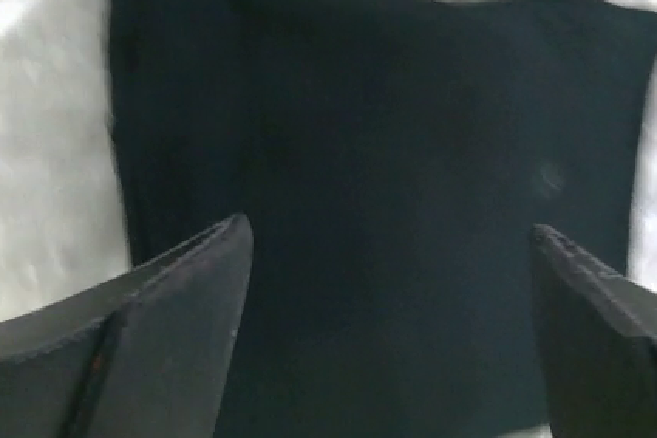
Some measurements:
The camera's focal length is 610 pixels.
Can you tell me the distance from the gripper's fingers to the black cloth at <393, 132> in mm?
99 mm.
